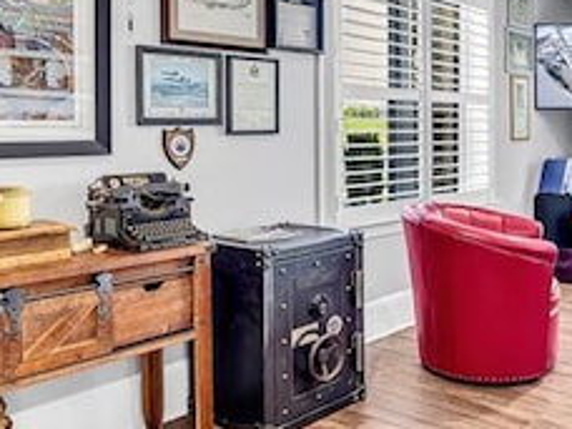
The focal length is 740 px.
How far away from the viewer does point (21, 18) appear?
274 cm

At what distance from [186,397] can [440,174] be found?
218 centimetres

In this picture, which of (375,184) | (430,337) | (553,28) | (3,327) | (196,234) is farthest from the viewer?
(553,28)

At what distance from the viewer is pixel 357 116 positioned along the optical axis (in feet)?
13.3

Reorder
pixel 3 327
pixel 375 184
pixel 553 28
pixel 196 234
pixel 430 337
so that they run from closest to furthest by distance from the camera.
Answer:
pixel 3 327 → pixel 196 234 → pixel 430 337 → pixel 375 184 → pixel 553 28

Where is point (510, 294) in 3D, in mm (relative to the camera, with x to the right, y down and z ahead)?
(1006, 358, 3230)

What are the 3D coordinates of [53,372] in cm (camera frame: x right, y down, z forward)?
(-66, 46, 247)

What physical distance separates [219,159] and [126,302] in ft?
3.05

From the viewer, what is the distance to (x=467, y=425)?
298 cm

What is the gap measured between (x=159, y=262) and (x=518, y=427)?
4.98ft

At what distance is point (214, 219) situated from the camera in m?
3.37

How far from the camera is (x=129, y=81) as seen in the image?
3044 mm

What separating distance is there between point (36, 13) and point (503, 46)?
3387 millimetres

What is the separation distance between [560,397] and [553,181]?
2.52 m

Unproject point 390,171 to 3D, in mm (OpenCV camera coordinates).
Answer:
(619, -253, 4293)

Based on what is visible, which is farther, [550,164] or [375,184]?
[550,164]

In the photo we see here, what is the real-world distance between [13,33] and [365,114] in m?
1.94

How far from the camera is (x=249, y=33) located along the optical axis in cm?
338

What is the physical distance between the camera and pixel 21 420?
2.87 m

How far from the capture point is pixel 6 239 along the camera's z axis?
7.90ft

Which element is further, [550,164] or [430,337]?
[550,164]

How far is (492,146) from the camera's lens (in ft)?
16.6
